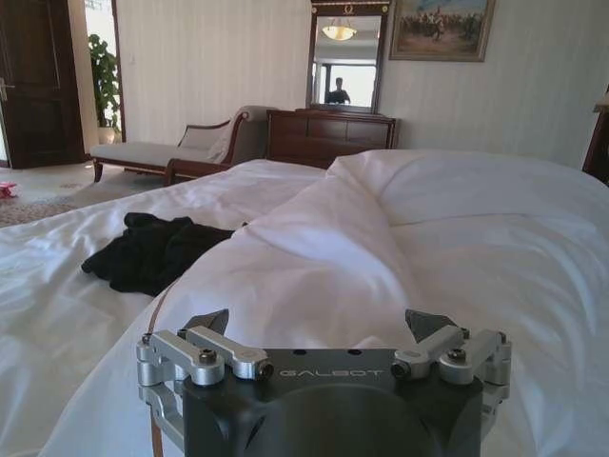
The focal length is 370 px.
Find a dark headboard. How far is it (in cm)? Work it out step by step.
Position in the image: (305, 137)
Edge pixels: (268, 136), (395, 143)
Size in the image = √((395 - 268)² + (143 - 136)²) = 127 px
Real size ≈ 115.2 cm
Depth = focal length · real size / size in the image = 370 · 115.2 / 127 = 335.6 cm
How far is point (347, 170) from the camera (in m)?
0.540
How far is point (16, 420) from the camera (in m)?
0.346
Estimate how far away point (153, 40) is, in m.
4.107
